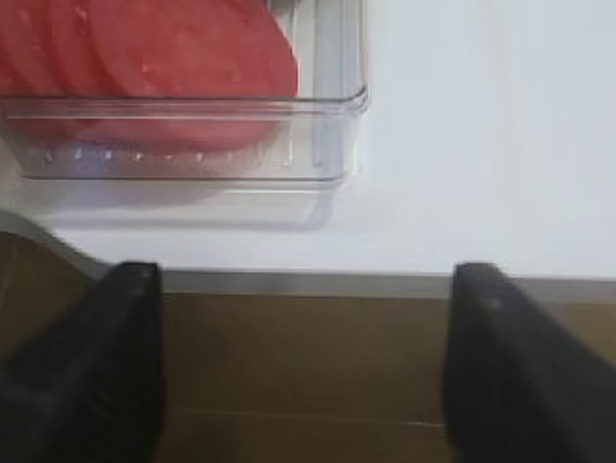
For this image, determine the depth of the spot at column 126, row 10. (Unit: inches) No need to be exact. 12 inches
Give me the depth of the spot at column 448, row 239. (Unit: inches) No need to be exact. 12 inches
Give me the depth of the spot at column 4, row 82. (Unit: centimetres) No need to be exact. 29 centimetres
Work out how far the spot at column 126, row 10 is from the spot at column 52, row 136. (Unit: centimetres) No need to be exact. 5 centimetres
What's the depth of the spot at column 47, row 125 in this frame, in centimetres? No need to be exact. 30 centimetres
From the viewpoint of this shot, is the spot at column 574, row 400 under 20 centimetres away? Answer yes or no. yes
